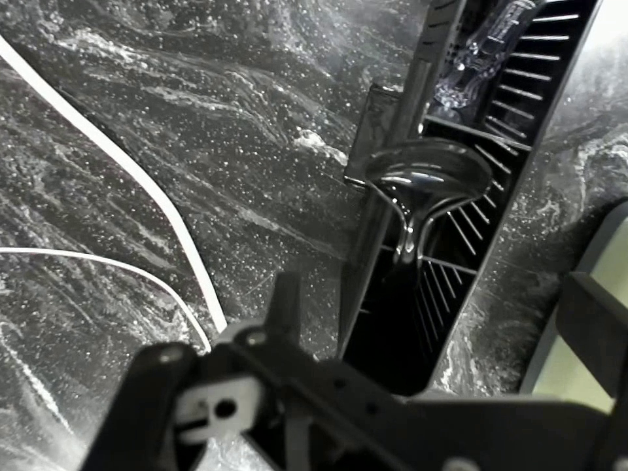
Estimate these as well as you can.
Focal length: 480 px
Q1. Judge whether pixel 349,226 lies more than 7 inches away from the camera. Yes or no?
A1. yes

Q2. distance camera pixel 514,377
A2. 16.2 inches

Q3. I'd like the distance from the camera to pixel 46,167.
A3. 14.9 inches

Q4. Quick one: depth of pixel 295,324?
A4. 5.2 inches

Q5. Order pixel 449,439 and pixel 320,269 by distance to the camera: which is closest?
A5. pixel 449,439

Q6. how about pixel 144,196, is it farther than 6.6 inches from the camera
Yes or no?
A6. yes

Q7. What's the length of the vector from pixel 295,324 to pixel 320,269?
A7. 10.1 inches

